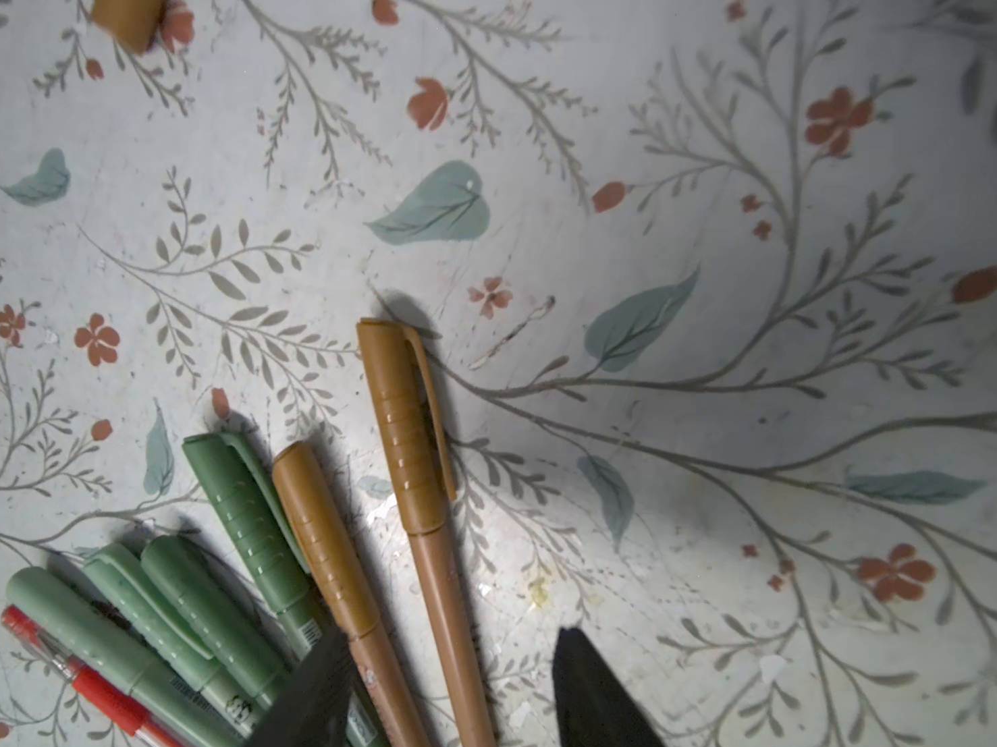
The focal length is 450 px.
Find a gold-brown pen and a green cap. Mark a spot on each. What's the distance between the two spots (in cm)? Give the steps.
Gold-brown pen: at (392, 349), depth ≈ 12.1 cm
Green cap: at (234, 479), depth ≈ 14.0 cm
Offset in the image plane ≈ 6.2 cm
Depth offset = 14.0 - 12.1 = 1.9 cm
Distance = √(offset in the image plane² + depth offset²) = √(6.2² + 1.9²) = 6.5 cm
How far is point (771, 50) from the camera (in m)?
0.10
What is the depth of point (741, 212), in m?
0.11
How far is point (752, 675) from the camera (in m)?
0.13
